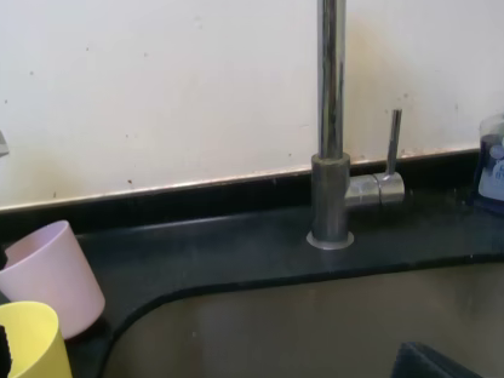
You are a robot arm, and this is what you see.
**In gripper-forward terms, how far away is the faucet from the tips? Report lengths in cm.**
30.3 cm

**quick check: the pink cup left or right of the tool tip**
left

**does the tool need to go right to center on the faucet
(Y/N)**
Y

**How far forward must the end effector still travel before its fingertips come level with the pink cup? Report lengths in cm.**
17.6 cm

